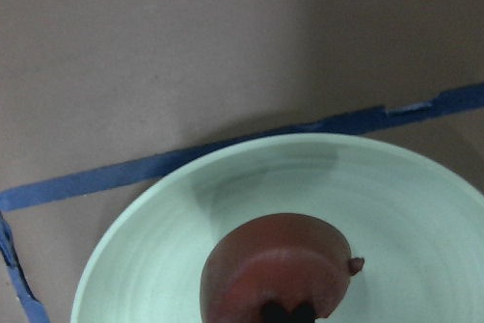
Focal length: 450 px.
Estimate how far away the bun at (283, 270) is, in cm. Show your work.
True size ≈ 6.0 cm
Edge pixels: (201, 319), (343, 236)
Size in the image = √((343 − 201)² + (319 − 236)²) = 164 px
Depth = focal length × true size / size in the image = 450 × 6.0 / 164 = 16.5 cm
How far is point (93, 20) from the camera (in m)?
0.176
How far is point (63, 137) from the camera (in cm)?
19.1
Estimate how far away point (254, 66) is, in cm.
18.1
